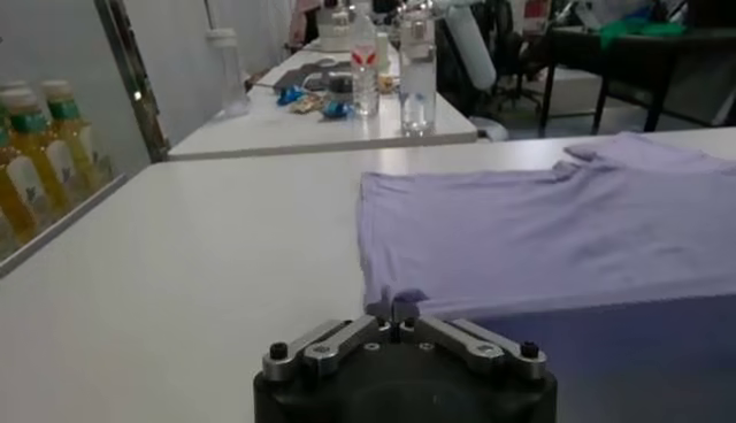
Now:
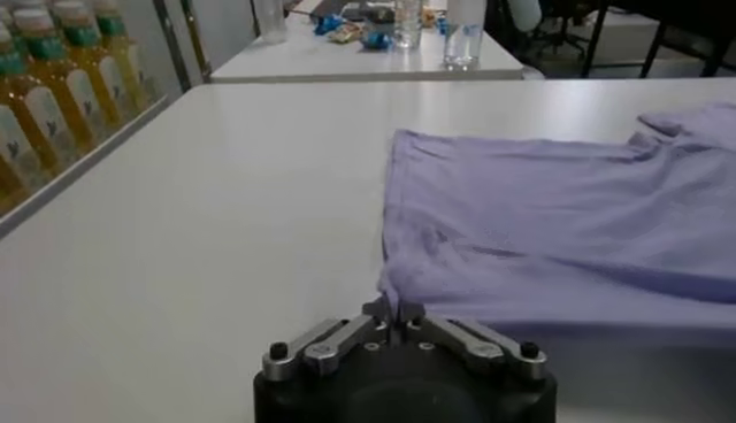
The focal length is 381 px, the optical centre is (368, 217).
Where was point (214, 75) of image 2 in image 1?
[172, 152]
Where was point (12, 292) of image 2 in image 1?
out of view
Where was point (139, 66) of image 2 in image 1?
[93, 146]
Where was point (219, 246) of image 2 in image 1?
[151, 352]
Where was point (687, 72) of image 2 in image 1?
[633, 120]
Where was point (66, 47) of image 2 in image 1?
[10, 135]
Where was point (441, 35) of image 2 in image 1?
[398, 100]
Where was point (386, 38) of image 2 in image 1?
[346, 107]
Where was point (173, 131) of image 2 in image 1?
[119, 215]
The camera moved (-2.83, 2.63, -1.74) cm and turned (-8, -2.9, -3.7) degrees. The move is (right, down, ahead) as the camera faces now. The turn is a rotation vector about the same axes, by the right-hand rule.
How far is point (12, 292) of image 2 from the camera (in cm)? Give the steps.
Match in image 1: out of view, so can't triangulate
Depth by eye ≈ 29.3 cm
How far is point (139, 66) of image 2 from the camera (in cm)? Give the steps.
Match in image 1: (93, 146)
Lens distortion: small
Corrected for the turn = (93, 146) rotated by (8, 2.9, 3.7) degrees = (118, 75)
Disparity in x = 118 − 139 = -21 px
Pixels from centre = 118 − 368 = -250 px
Depth = (focal length × move right − pixels from centre × move ahead) ÷ disparity = (381 × (-2.83) − (-250) × (-1.74)) ÷ (-21) = (-1078.23 − 435) ÷ (-21) = -1513.23 ÷ (-21) = 72.1 cm
